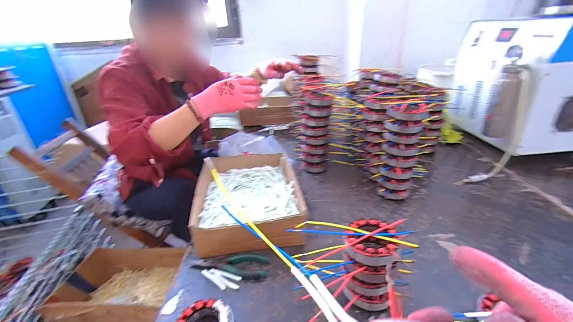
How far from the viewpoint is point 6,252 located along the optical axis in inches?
50.53

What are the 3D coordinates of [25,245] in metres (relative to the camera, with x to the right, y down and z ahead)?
(-1.164, 0.376, 1.173)

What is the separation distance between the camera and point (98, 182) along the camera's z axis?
0.986 m

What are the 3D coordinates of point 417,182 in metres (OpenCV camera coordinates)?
(0.405, 0.066, 0.811)

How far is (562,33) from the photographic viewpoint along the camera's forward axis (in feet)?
2.175

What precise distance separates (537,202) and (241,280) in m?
0.757

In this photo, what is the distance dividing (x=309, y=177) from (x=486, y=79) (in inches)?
27.17

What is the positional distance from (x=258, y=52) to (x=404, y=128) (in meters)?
1.567

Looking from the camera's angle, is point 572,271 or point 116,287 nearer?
point 572,271

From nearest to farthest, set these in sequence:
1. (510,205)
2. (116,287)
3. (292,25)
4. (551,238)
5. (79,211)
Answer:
(551,238) → (510,205) → (116,287) → (79,211) → (292,25)

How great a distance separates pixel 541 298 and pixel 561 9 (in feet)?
3.289

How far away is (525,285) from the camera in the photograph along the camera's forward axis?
0.139 m

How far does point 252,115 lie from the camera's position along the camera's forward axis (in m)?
1.220

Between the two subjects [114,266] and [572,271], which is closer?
[572,271]

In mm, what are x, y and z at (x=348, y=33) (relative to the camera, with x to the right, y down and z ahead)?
(408, -837, 1729)

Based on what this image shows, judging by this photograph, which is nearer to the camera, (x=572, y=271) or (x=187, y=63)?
(x=572, y=271)

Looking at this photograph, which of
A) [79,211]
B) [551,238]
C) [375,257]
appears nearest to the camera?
[375,257]

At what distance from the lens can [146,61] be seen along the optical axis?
782 mm

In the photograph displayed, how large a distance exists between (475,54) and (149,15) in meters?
1.076

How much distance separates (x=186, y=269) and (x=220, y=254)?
7.0 centimetres

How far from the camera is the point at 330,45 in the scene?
183.1 centimetres

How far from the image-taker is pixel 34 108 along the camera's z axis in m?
1.493

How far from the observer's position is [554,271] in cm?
49.5
